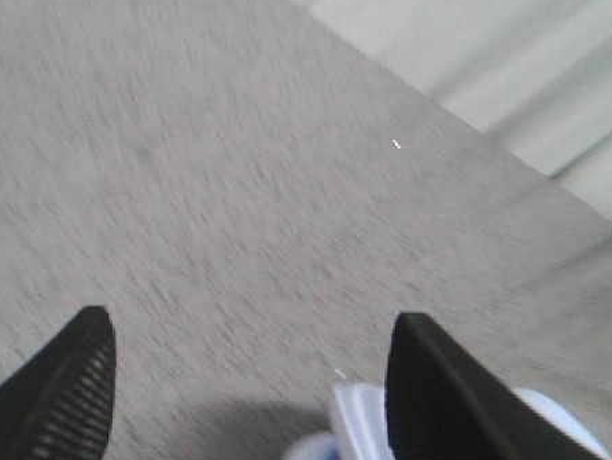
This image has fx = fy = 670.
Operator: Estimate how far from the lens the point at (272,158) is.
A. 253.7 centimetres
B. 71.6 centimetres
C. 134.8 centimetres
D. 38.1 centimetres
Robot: D
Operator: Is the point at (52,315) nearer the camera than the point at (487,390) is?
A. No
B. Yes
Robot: A
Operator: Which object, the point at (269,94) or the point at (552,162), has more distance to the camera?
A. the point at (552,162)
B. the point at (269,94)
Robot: A
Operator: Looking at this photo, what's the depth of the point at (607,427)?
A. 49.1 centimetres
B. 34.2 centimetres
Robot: A
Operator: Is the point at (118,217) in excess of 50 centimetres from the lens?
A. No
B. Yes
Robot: A
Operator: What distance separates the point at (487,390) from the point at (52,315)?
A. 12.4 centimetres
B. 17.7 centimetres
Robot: B
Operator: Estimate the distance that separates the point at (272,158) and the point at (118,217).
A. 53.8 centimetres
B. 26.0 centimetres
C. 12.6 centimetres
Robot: C
